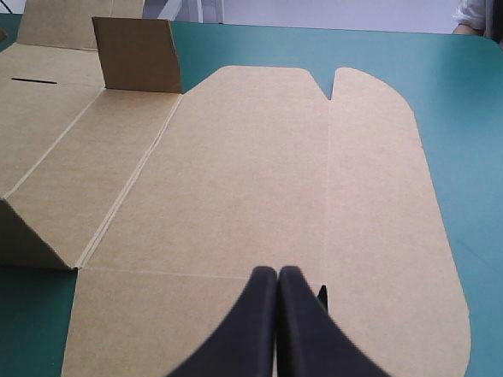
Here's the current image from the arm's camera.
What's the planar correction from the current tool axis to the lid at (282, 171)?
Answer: 0.9 cm to the right / 6.1 cm down.
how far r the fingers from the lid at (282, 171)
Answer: 29.6 cm.
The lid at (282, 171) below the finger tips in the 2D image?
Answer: No.
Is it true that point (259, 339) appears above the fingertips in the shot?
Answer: No.
